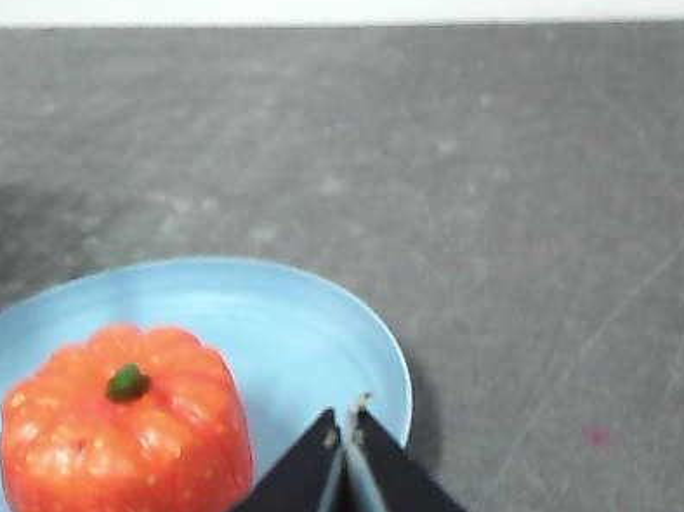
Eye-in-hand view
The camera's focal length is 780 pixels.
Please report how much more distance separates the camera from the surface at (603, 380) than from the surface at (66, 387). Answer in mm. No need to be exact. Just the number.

65

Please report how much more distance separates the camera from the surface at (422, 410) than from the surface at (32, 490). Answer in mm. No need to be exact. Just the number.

80

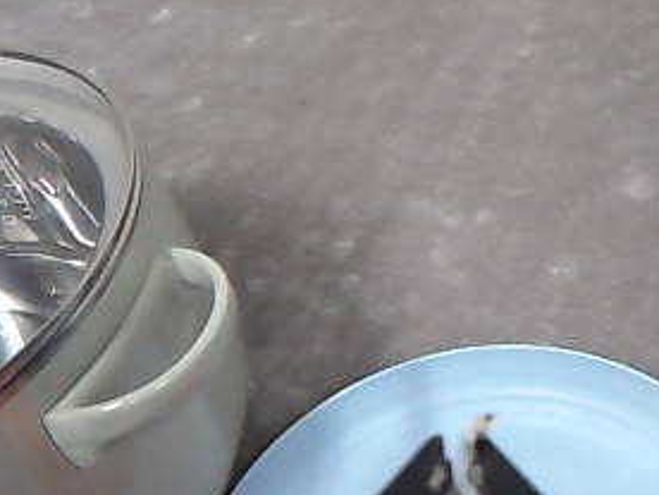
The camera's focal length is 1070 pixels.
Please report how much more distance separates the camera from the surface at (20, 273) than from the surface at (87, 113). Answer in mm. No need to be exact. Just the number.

69

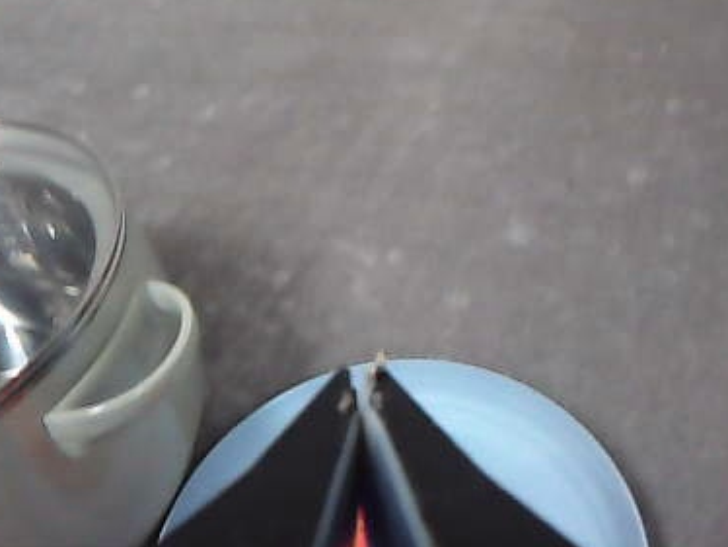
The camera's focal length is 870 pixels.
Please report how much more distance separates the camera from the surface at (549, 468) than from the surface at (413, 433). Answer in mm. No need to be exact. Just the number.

290

